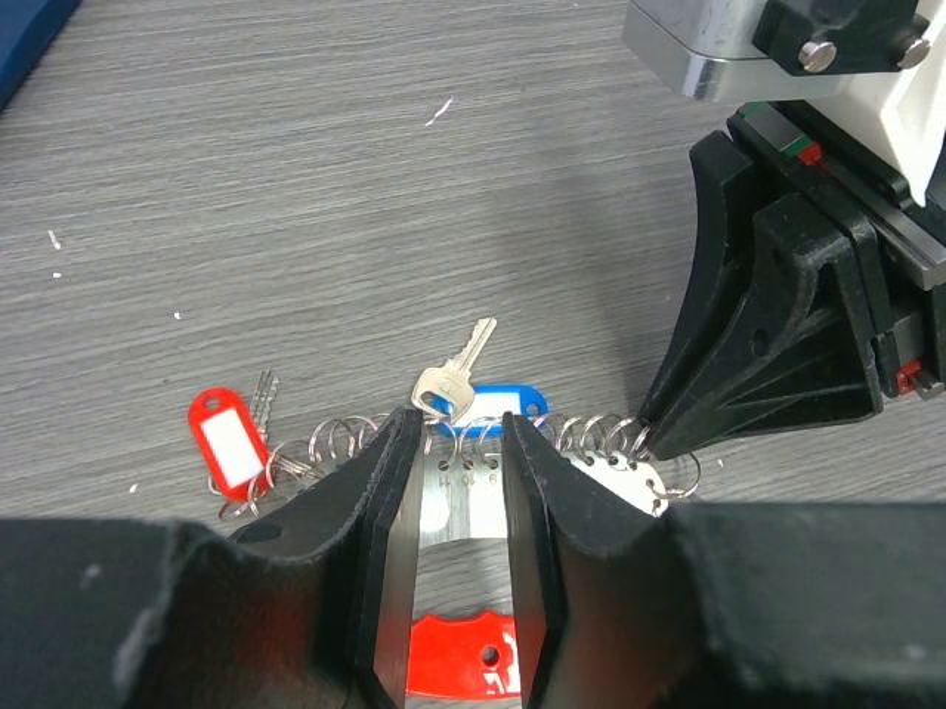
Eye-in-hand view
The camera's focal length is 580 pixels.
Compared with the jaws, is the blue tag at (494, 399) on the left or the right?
Right
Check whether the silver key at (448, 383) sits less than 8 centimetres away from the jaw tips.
No
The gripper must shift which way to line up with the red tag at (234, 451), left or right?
Left
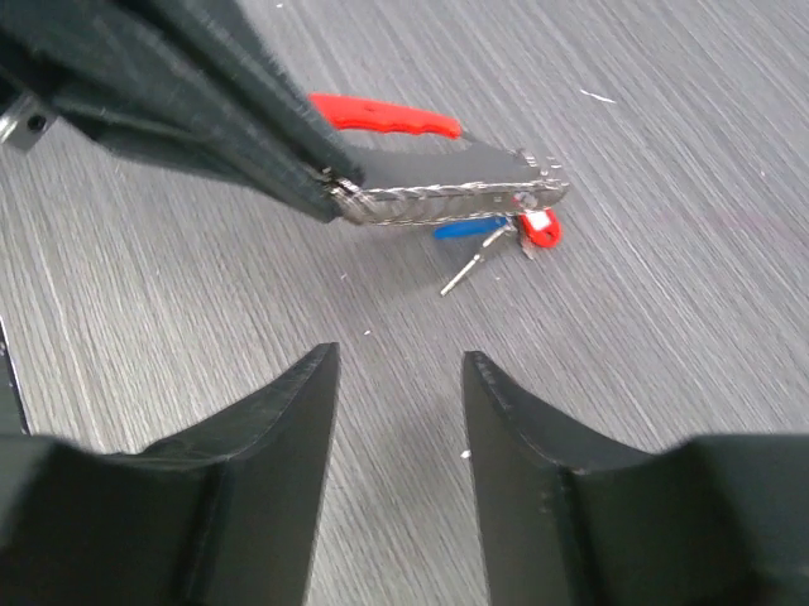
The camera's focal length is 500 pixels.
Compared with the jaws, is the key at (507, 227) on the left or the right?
Right
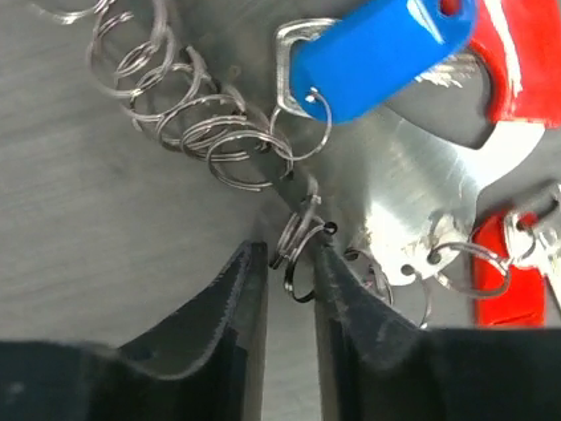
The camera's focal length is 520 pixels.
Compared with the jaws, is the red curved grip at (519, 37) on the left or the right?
Right
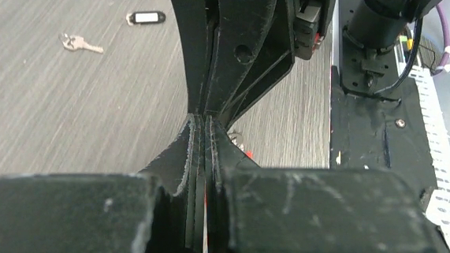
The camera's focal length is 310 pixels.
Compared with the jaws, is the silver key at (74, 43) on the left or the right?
Left
